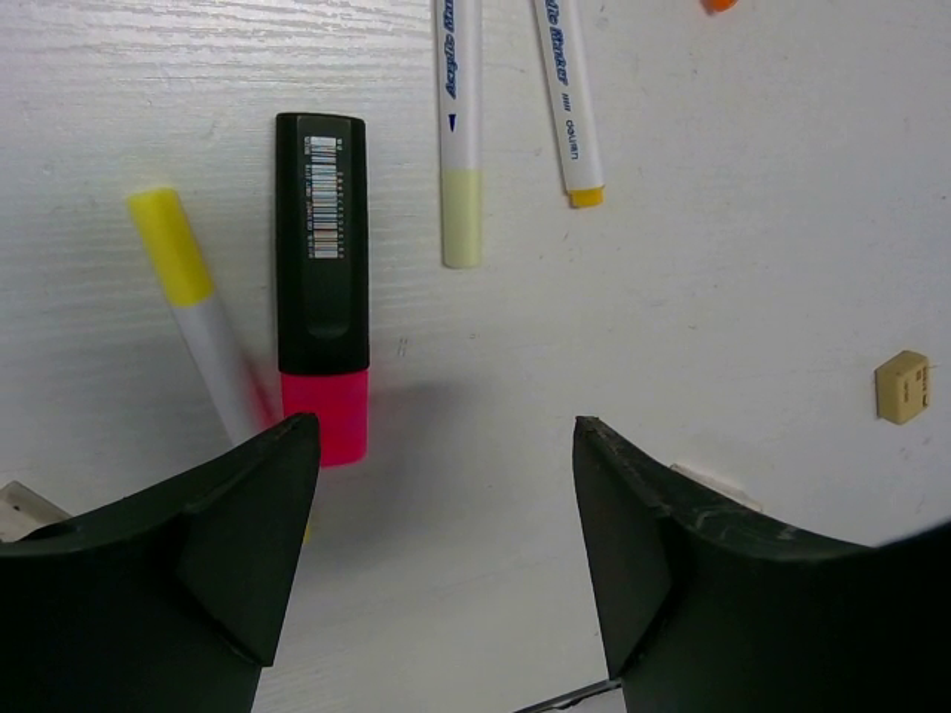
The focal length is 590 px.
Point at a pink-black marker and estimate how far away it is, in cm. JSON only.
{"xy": [323, 282], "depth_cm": 16.6}
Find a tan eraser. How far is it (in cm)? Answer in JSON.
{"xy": [902, 386], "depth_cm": 29.2}
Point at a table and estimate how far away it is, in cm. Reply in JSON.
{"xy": [448, 490], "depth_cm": 22.7}
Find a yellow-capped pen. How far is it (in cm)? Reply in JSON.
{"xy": [192, 305], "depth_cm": 16.3}
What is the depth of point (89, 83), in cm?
14.2
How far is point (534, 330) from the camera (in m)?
0.21
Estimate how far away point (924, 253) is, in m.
0.28
